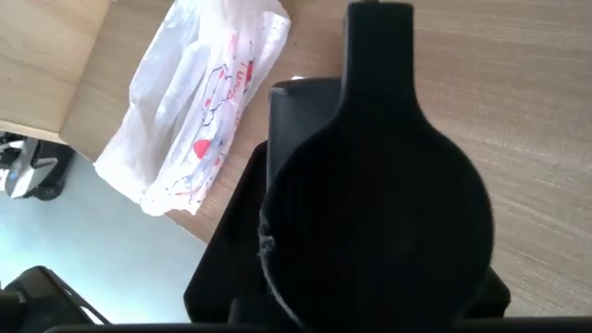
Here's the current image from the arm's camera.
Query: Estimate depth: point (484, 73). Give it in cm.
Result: Approximately 31.4 centimetres.
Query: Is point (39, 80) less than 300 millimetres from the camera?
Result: No
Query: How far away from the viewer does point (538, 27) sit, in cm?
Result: I'd say 30.1 centimetres.
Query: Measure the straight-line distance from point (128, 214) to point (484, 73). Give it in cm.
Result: It's about 167.9 centimetres.
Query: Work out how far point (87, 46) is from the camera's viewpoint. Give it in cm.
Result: Estimated at 65.1 centimetres.
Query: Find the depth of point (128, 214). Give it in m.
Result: That's 1.562 metres.
